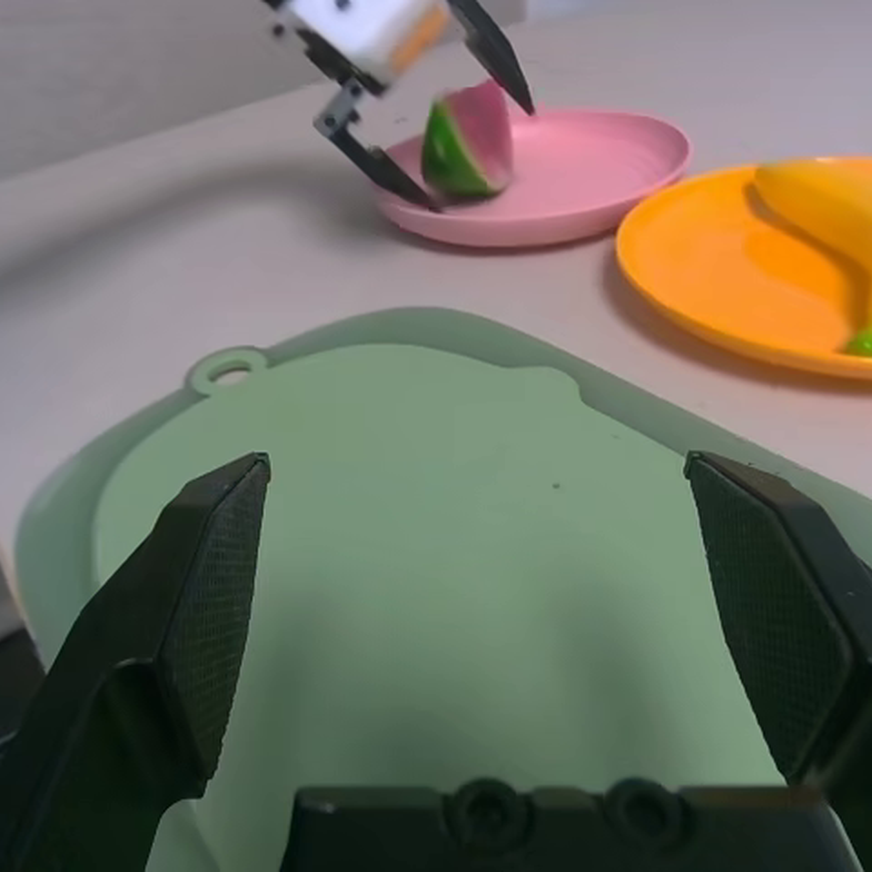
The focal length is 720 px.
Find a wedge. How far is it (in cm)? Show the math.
Position in the image: (464, 140)
Edge pixels: (456, 89), (474, 198)
Size in the image = √((474 - 456)² + (198 - 89)²) = 110 px
Actual size ≈ 6.1 cm
Depth = focal length · actual size / size in the image = 720 · 6.1 / 110 = 39.9 cm
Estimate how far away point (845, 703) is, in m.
0.080
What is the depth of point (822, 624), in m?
0.084
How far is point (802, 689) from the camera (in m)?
0.087
